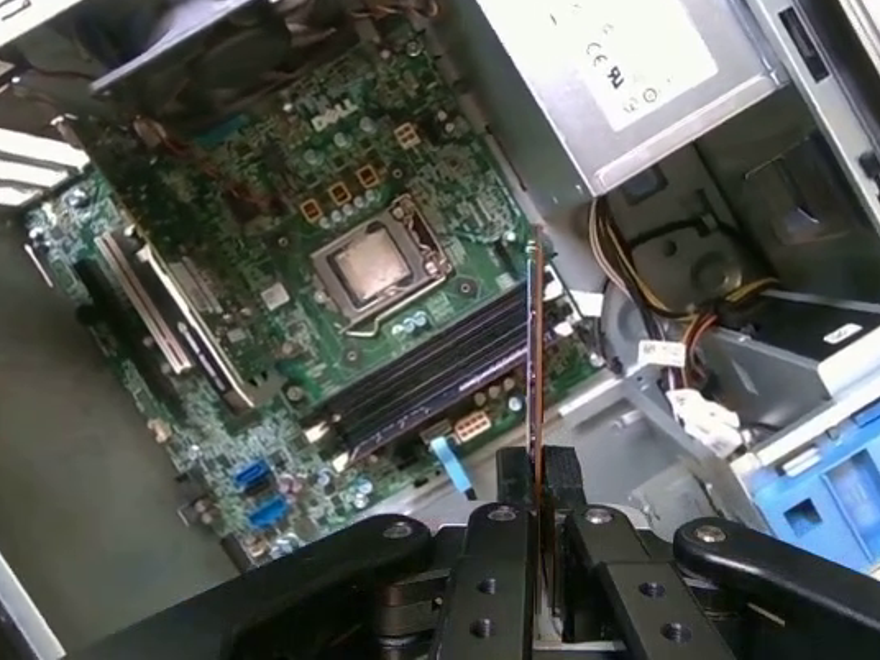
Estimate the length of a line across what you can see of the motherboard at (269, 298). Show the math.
True size ≈ 24.3 cm
Opposite edges: (117, 375), (503, 182)
Size in the image = √((503 - 117)² + (375 - 182)²) = 432 px
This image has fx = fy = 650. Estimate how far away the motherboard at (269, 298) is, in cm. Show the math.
Depth = focal length × true size / size in the image = 650 × 24.3 / 432 = 36.6 cm
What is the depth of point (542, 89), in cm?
22.4
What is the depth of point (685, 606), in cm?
8.7
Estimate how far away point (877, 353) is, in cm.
23.0
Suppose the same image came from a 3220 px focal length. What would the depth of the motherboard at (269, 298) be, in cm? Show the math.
Depth = focal length × true size / size in the image = 3220 × 24.3 / 432 = 181.1 cm
